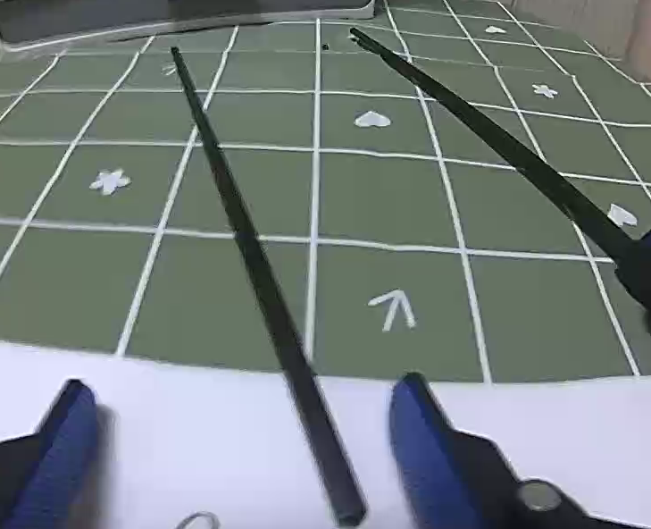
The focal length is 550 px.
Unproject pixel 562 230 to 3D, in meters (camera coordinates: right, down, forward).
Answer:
(0.085, -0.012, 0.183)

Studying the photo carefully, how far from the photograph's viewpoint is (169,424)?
120 millimetres

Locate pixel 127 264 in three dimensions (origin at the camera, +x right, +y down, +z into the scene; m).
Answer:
(-0.059, 0.000, 0.156)

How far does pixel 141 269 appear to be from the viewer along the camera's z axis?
0.155m

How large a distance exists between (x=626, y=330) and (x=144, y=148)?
0.181 m

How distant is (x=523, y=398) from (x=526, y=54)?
9.65 inches

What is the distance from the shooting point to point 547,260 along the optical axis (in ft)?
0.561

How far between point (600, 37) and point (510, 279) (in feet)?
2.717

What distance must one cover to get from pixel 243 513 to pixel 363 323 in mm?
61

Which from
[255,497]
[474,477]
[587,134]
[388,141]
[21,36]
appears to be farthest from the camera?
[21,36]

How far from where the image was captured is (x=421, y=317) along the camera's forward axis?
150mm

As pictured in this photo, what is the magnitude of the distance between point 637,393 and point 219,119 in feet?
0.601

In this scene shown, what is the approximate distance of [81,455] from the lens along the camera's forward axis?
0.328 feet

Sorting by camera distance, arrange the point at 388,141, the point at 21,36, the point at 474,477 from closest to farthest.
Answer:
the point at 474,477 < the point at 388,141 < the point at 21,36

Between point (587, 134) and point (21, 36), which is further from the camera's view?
point (21, 36)

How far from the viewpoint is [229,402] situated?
0.413 ft

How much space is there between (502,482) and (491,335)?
0.068m

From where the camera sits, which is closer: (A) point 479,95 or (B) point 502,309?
(B) point 502,309

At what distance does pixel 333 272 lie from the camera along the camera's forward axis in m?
0.160

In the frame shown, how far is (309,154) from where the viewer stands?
0.203 meters

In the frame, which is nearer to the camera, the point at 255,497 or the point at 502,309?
the point at 255,497

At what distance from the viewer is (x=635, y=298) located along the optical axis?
16.1 centimetres

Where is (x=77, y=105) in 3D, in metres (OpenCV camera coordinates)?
(-0.111, -0.073, 0.223)
